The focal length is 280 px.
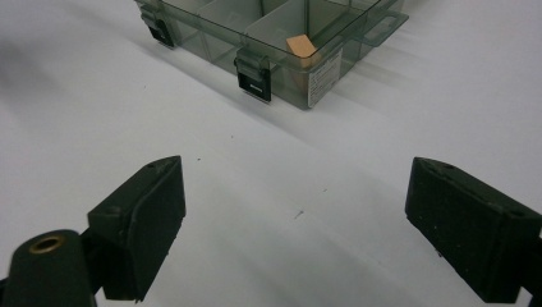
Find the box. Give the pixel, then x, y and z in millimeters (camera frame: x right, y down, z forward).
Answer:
[275,39], at (4, -80, 193)

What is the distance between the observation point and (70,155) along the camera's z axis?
0.179 meters

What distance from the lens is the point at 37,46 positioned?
27.5cm

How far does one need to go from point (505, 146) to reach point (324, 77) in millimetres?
107

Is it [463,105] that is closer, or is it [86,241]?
[86,241]

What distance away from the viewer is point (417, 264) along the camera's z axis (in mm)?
120

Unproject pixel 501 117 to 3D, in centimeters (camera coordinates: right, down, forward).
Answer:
(13.8, -2.2, 16.4)

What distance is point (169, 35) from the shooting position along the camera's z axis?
0.234 meters

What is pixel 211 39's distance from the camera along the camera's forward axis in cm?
19.6

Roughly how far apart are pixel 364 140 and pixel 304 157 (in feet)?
0.123

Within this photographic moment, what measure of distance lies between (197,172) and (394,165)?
11.0 centimetres

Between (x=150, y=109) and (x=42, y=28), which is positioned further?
(x=42, y=28)

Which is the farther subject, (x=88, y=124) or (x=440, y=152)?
(x=88, y=124)

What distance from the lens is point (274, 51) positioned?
158 millimetres

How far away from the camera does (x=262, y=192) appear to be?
0.149 m

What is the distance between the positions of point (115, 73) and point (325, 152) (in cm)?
18.9

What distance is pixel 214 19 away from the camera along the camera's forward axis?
0.204 m

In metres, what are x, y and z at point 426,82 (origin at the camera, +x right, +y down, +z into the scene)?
(0.107, -0.049, 0.188)
